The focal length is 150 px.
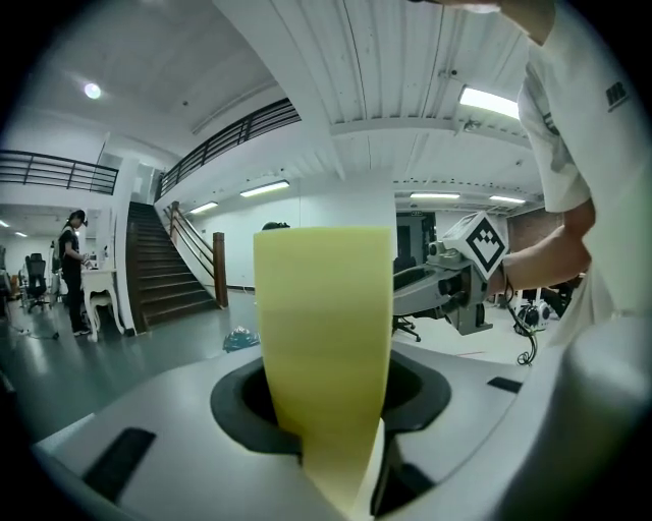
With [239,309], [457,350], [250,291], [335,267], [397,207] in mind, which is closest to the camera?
[335,267]

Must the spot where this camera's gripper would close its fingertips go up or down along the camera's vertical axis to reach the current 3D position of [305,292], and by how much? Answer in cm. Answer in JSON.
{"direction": "up", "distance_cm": 4.0}

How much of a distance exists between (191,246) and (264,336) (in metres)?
3.78

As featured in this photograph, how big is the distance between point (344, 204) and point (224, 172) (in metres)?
2.44

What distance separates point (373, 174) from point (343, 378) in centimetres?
336.7

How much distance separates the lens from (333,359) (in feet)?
0.23

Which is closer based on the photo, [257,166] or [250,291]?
[257,166]

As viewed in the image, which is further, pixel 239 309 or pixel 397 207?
pixel 397 207

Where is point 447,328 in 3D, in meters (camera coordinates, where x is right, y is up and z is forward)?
(1.743, -0.964, 1.824)

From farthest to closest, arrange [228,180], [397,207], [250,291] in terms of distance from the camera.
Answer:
[397,207] → [250,291] → [228,180]

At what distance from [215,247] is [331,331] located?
9.218 feet

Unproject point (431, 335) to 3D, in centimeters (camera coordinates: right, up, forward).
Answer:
(137.5, -97.7, 172.5)

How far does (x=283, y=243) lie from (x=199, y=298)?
9.814 feet

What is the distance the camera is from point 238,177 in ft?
8.78

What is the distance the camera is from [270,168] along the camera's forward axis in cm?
256.3

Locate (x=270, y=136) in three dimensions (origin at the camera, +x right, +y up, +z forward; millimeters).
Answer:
(-892, 1938, 1895)

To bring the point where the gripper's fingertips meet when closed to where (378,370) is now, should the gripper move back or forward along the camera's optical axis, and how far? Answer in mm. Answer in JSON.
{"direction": "back", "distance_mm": 41}

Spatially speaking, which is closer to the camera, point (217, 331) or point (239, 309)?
point (217, 331)

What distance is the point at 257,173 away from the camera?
8.728ft

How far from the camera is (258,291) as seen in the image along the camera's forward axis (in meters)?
0.07

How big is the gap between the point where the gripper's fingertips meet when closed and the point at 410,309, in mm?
110

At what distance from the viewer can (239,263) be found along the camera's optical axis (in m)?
3.60

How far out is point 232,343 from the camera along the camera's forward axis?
24.5cm

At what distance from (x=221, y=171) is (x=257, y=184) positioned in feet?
2.81

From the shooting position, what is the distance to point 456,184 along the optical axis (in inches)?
114.15

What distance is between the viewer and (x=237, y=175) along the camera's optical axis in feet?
8.48

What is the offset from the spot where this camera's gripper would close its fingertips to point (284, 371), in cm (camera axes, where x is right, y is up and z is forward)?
(-3.2, -0.7, -3.8)
